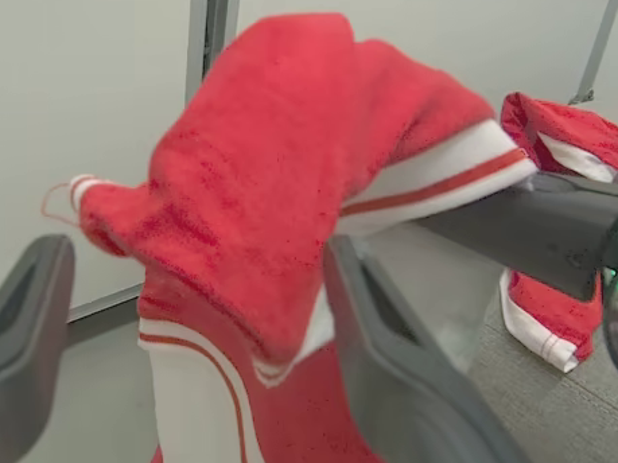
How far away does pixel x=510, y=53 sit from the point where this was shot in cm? approximately 131.4 centimeters
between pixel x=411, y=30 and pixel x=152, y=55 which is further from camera pixel x=411, y=30
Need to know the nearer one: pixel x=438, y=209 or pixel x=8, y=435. pixel x=8, y=435
